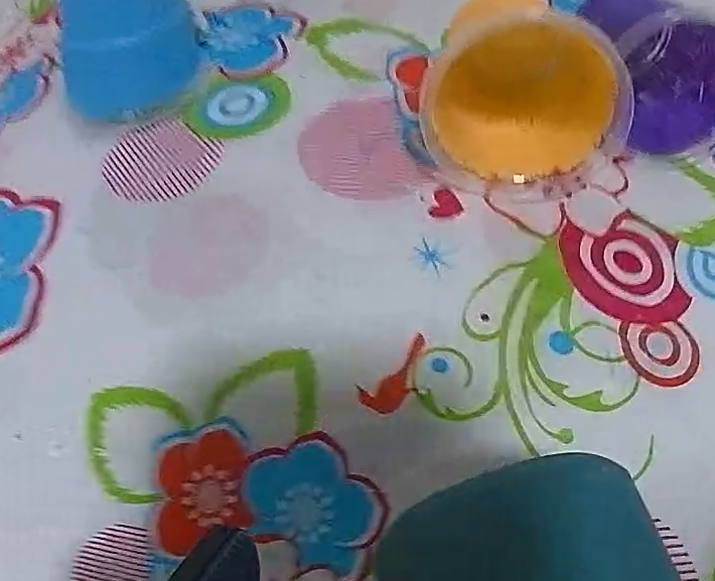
lens-to-surface at x=473, y=531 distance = 11.2 cm
the surface at x=597, y=303 vs the surface at x=64, y=67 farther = The surface at x=64, y=67
distance camera to the surface at x=664, y=498 = 16.2 cm
